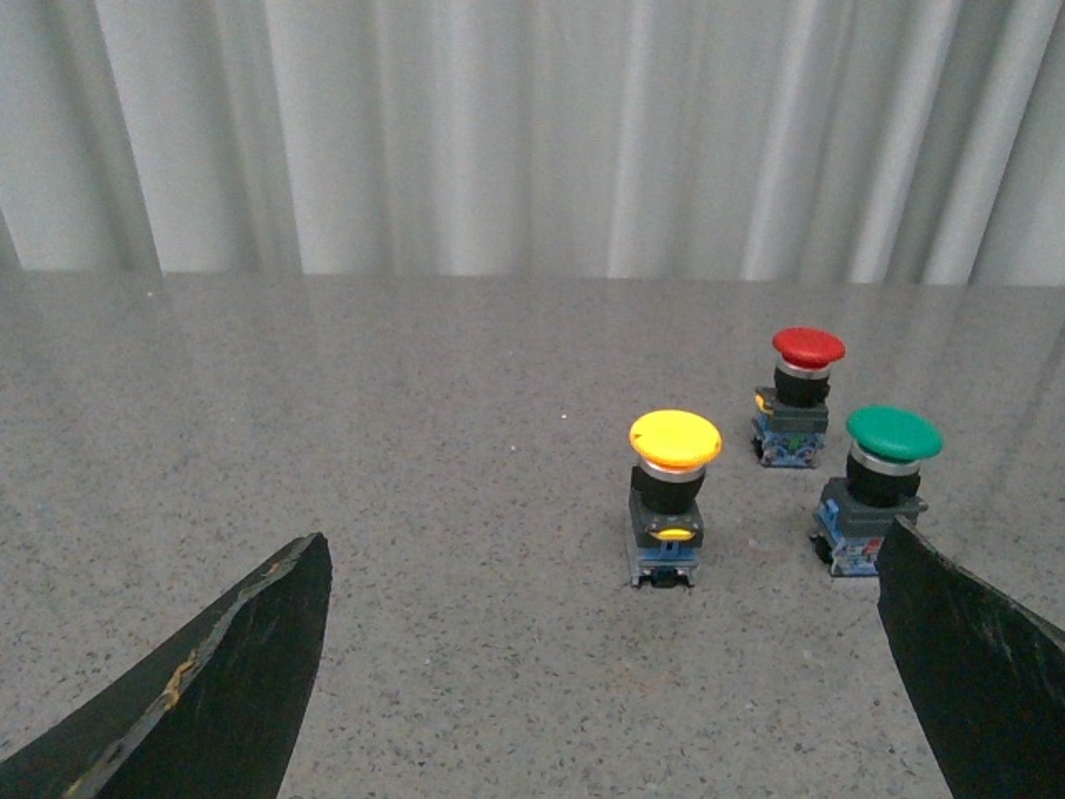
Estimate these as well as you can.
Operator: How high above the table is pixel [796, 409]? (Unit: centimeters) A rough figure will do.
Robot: 4
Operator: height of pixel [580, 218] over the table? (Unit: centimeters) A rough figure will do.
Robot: 6
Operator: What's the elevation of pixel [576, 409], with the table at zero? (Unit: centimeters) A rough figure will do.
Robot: 0
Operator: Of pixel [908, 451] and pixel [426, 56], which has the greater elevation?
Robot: pixel [426, 56]
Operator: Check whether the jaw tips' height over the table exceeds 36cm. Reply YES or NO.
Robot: NO
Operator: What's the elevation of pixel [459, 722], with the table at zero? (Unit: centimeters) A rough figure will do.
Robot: 0
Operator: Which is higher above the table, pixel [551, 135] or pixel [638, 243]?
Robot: pixel [551, 135]
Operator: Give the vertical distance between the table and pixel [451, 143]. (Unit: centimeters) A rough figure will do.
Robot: 13
